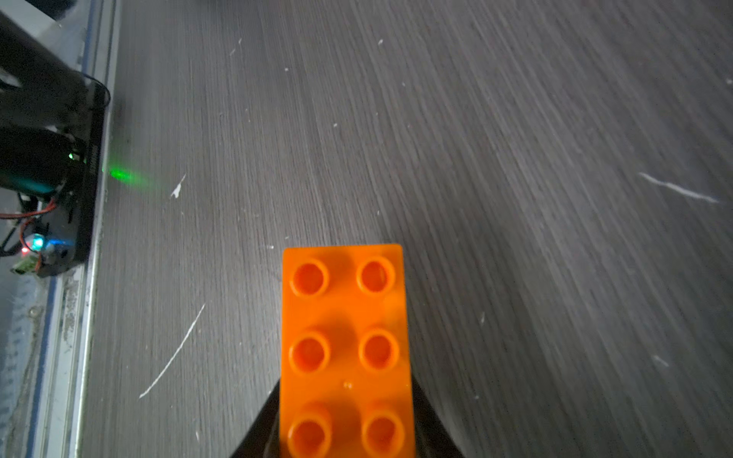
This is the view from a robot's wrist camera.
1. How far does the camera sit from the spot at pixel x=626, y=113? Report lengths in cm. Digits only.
10.9
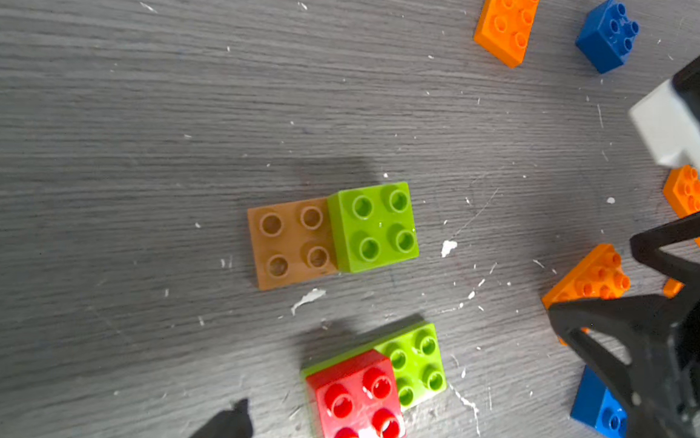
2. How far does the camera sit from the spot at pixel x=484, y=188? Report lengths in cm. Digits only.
22.3
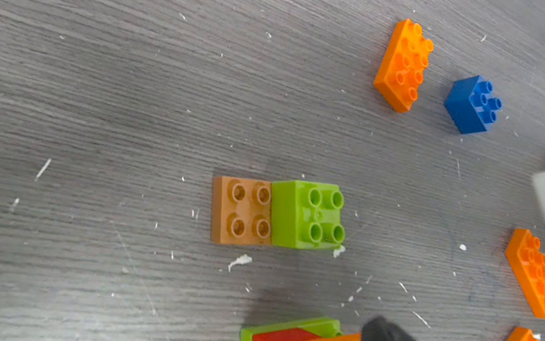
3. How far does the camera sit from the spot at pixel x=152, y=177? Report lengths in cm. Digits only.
19.3
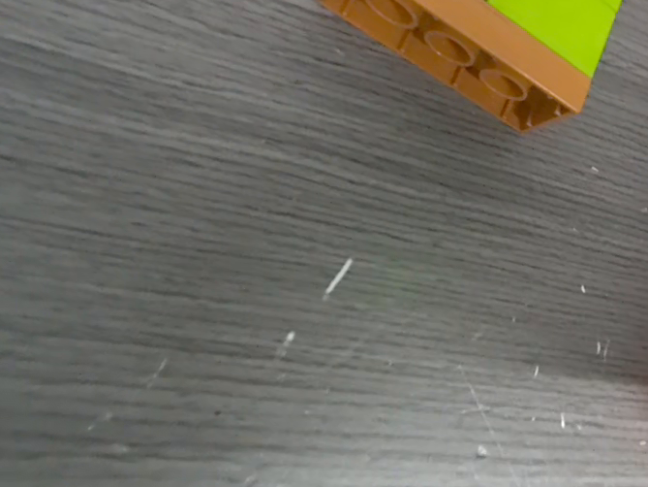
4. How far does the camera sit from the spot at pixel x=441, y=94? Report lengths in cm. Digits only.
17.3
